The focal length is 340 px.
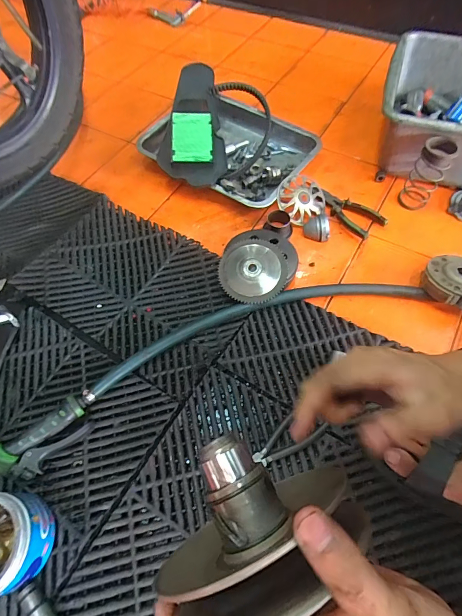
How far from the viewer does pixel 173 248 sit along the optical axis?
2.152ft

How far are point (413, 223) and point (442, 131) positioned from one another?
0.160 metres

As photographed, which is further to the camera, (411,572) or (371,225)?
(371,225)

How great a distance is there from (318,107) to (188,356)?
77.4cm

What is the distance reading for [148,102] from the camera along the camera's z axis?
91.3cm

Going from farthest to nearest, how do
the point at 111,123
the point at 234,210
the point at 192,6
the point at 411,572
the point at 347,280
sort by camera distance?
the point at 192,6, the point at 111,123, the point at 234,210, the point at 347,280, the point at 411,572

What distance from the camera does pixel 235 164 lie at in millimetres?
746

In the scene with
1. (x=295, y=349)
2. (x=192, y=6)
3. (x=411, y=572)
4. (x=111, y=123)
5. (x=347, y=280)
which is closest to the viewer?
(x=411, y=572)

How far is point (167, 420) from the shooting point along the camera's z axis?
50.1cm

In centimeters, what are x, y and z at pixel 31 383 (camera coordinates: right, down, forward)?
(-31.3, 11.9, 53.6)

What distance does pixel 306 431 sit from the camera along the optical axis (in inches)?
9.10

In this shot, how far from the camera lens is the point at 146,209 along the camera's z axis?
70.2 centimetres

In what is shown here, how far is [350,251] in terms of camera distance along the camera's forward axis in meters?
0.644

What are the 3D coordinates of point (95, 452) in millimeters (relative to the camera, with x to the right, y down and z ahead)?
(-193, 205, 486)

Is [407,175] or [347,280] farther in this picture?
[407,175]

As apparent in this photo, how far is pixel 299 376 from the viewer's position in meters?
0.534

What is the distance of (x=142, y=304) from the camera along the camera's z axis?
1.983 feet

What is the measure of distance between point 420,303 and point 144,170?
2.041 feet

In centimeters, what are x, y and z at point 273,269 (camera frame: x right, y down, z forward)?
(7.4, -6.7, 58.6)

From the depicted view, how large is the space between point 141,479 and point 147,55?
1.126 m

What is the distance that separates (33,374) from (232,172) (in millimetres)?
539

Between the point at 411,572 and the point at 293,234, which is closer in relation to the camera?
the point at 411,572

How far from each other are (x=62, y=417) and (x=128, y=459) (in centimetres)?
10.9
